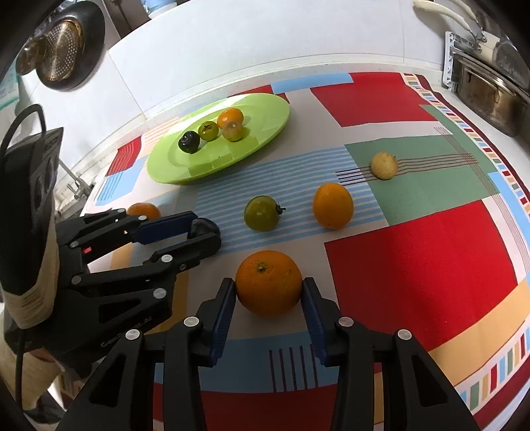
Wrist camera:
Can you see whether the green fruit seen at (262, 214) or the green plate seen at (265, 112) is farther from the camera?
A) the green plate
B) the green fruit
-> A)
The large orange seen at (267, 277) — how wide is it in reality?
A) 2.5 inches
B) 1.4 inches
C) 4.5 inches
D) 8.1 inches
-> B)
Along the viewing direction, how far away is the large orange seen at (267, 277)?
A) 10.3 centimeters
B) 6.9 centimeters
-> A)
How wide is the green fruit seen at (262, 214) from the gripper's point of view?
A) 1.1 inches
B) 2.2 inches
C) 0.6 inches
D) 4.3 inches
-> A)
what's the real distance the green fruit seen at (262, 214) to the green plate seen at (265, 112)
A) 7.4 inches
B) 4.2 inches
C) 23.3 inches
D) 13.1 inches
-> A)
